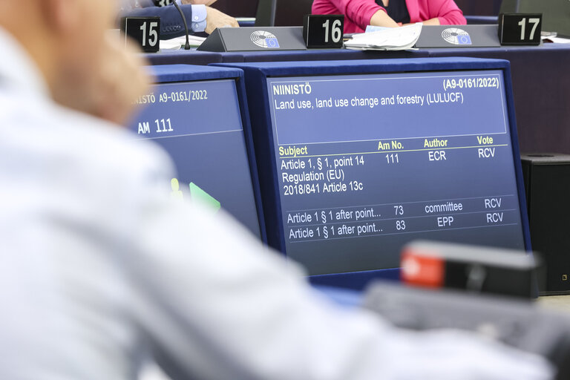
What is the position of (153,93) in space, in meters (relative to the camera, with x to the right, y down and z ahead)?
(-0.38, -0.28, 4.78)

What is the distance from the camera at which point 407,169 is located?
525cm

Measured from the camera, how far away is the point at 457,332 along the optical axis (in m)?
1.36

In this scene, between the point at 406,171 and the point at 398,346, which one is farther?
the point at 406,171

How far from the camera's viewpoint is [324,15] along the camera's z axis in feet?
21.9

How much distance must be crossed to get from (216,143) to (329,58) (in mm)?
1536

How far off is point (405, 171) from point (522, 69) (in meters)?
1.60

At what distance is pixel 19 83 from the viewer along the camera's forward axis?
105 centimetres

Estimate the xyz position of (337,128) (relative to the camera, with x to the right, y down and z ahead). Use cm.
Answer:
(16, -19, 516)

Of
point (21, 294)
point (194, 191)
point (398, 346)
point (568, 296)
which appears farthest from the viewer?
point (568, 296)

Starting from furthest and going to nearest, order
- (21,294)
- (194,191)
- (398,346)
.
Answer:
1. (194,191)
2. (398,346)
3. (21,294)

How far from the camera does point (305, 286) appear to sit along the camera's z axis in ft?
4.03

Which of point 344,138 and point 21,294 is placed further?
point 344,138

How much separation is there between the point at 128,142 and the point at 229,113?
380cm

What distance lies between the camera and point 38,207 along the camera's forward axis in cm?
100

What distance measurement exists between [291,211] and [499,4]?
45.8ft

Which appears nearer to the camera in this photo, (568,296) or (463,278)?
(463,278)

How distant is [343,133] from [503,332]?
12.5 feet

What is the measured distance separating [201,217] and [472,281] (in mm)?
398

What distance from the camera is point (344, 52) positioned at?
249 inches

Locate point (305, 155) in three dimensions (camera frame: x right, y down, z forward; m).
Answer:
(0.06, -0.11, 5.09)

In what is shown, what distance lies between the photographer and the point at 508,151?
5.52m

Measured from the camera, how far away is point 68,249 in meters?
1.00
